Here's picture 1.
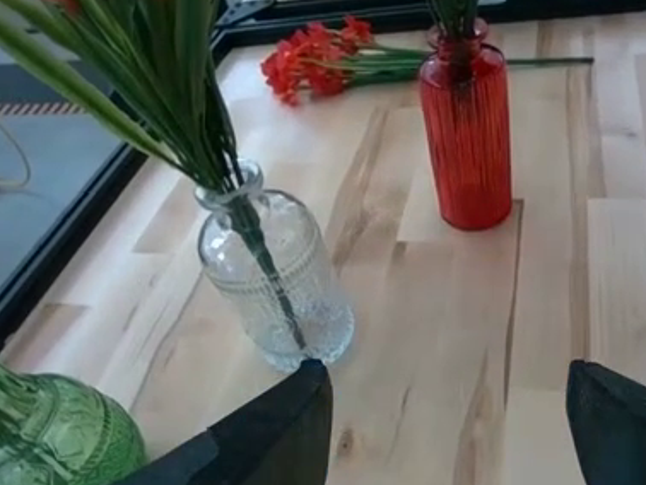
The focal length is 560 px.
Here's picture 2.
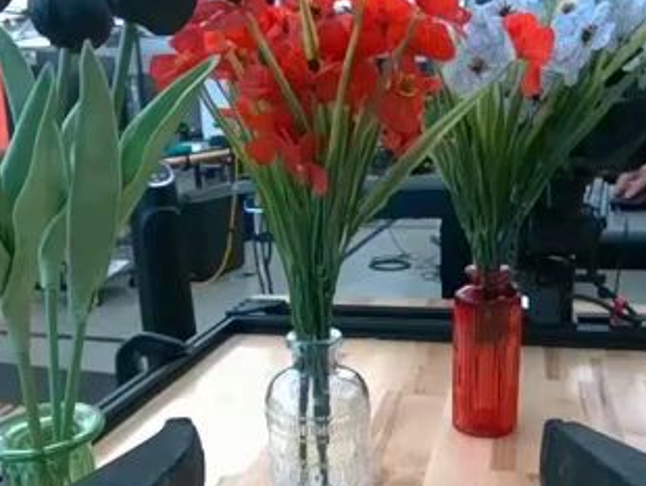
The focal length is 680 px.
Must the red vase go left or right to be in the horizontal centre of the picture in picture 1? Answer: Left
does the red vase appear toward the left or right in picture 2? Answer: Right
